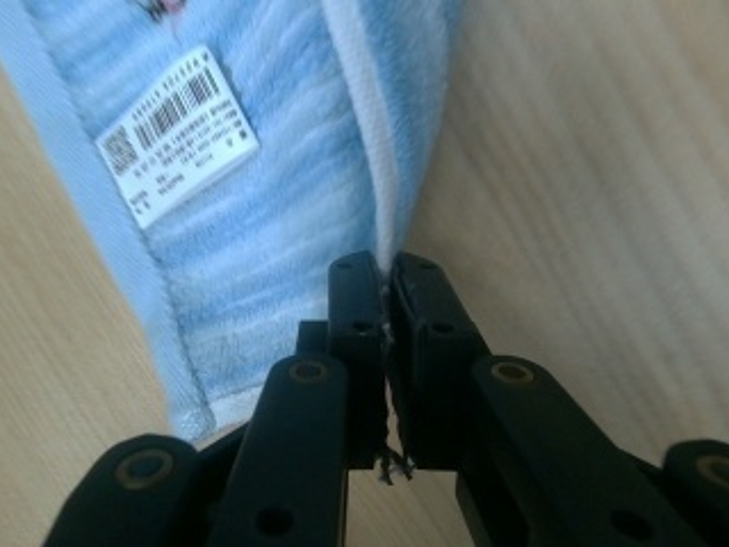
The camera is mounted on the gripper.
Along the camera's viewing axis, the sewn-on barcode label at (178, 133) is 127 mm out.
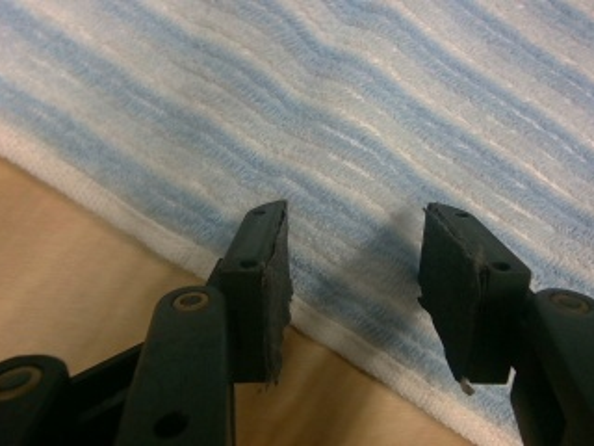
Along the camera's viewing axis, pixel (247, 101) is 123 mm out.
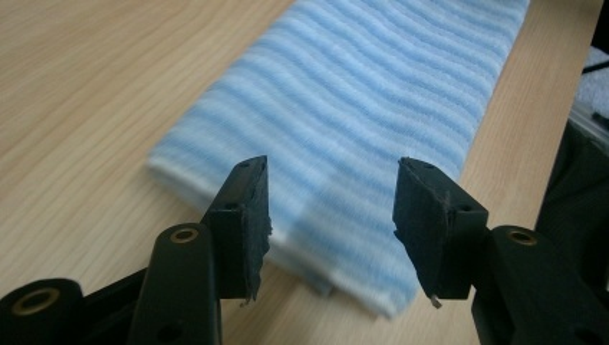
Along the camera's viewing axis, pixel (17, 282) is 129 mm out.
